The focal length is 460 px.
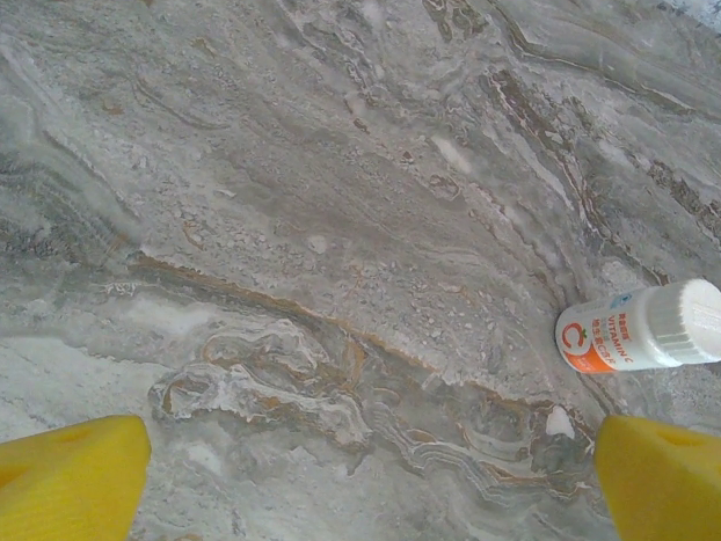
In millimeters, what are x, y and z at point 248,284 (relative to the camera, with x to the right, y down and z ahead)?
(-55, 7, 226)

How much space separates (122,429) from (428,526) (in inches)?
7.44

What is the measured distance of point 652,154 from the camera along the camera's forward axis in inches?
14.80

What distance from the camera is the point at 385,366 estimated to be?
0.241 meters

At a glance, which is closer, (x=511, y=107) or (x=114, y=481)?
(x=114, y=481)

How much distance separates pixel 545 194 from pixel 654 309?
0.389 ft

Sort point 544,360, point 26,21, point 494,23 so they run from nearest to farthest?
point 26,21, point 544,360, point 494,23

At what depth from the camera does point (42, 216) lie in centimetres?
20.1

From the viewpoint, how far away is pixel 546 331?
28.6cm

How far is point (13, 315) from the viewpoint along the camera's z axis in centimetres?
18.7

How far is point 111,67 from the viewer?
229mm

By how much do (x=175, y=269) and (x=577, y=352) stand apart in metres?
0.230

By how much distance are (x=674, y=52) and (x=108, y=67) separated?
0.488 metres

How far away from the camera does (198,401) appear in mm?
204

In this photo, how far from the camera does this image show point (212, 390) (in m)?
0.207

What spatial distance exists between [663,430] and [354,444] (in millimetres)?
164

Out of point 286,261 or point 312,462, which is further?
point 286,261

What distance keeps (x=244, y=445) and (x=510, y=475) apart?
0.147 m

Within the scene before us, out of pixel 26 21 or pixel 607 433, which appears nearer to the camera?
pixel 607 433

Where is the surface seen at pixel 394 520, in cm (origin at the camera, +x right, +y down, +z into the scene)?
(1.7, 12.3, 22.1)

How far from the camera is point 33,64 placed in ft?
0.709

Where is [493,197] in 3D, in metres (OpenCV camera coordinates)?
(0.087, -0.048, 0.299)

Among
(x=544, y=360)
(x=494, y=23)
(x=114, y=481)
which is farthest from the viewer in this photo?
(x=494, y=23)
